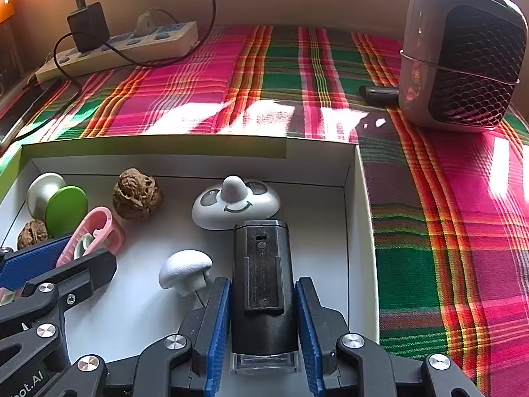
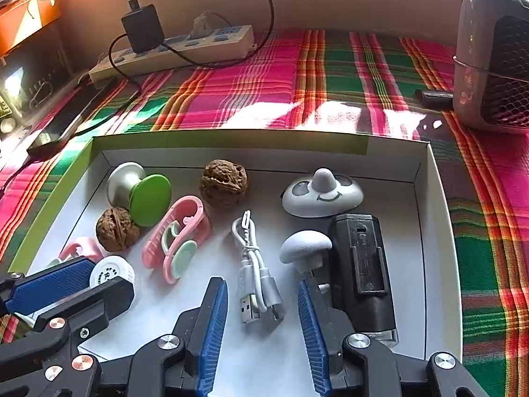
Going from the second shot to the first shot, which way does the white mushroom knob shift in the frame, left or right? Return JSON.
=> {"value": "left"}
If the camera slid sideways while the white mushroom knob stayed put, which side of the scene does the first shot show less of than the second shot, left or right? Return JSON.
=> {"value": "left"}
